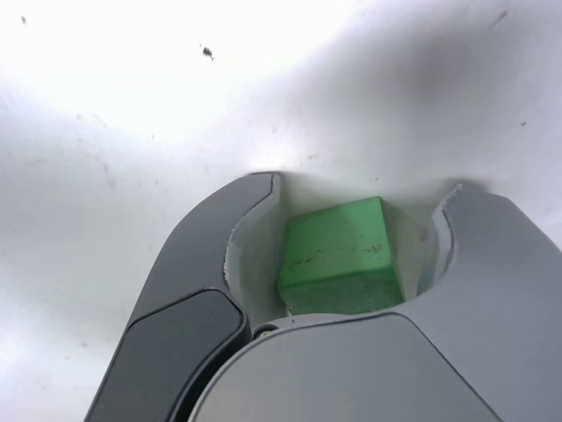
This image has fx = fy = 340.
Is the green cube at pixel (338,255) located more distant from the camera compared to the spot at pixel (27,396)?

No

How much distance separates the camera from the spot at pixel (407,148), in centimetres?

12.3 cm

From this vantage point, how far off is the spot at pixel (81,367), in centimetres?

25.0 cm

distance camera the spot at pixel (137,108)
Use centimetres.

12.7 cm

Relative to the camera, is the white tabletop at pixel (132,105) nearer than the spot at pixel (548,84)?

No

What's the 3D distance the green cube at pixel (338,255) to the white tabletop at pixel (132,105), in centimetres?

9.3 cm

